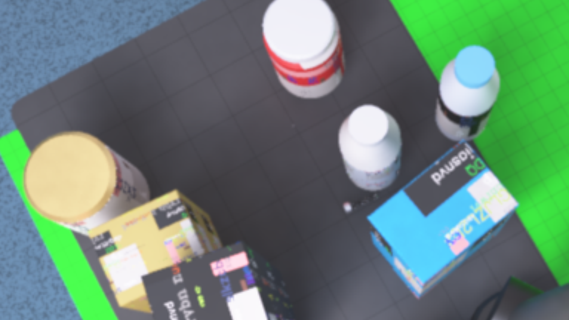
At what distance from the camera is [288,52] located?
2.502 feet

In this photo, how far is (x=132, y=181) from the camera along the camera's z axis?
2.651 ft

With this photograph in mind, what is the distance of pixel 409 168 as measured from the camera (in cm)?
84.2

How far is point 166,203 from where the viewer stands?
733 millimetres

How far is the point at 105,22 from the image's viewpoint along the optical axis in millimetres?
1813

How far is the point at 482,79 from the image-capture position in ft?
2.301

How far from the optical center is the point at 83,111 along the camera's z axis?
2.920 ft

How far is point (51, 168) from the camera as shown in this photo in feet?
2.510

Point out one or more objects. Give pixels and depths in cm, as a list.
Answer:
- box (440, 218): 66.5 cm
- bottle (467, 94): 72.5 cm
